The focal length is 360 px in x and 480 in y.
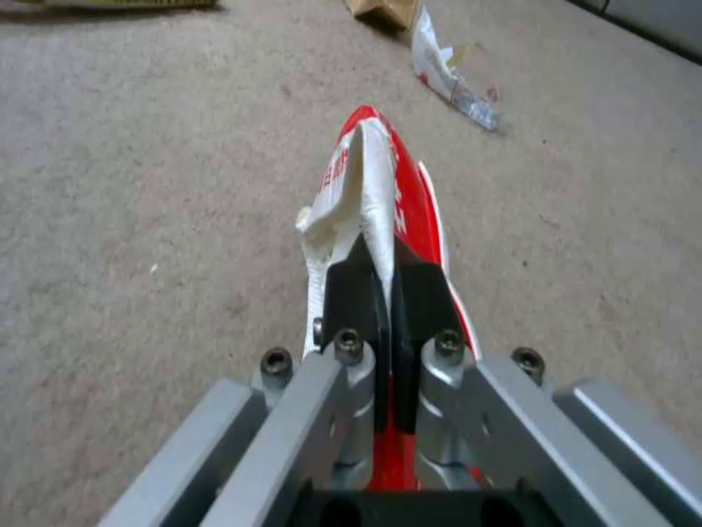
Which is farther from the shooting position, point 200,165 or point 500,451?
point 200,165

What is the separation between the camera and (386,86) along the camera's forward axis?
0.34 m

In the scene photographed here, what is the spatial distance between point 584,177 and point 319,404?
350 millimetres

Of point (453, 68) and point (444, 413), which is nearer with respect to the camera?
point (444, 413)

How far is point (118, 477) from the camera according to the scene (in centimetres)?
12.6

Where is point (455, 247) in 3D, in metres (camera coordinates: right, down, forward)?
(0.068, -0.008, 0.232)

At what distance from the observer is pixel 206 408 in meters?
0.07

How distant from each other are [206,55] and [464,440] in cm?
30.5

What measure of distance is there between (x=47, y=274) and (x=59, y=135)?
0.09 metres

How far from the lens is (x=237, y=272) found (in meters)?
0.18

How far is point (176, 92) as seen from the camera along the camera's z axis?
260 millimetres

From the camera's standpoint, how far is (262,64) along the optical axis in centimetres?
30.9

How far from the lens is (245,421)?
76 mm

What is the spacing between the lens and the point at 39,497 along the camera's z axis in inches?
4.69

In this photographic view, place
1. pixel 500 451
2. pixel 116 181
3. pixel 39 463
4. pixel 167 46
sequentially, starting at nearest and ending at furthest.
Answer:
1. pixel 500 451
2. pixel 39 463
3. pixel 116 181
4. pixel 167 46

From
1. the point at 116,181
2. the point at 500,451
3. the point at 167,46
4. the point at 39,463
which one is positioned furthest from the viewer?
the point at 167,46

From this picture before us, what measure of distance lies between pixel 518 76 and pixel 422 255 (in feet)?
1.26

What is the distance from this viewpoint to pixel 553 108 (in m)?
0.41

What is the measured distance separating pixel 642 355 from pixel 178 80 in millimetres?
347

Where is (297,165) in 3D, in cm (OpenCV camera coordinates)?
(-3.6, -5.0, 24.4)

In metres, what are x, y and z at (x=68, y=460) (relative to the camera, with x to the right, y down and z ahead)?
(-0.100, 0.053, 0.126)

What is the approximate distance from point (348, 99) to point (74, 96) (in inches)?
7.76
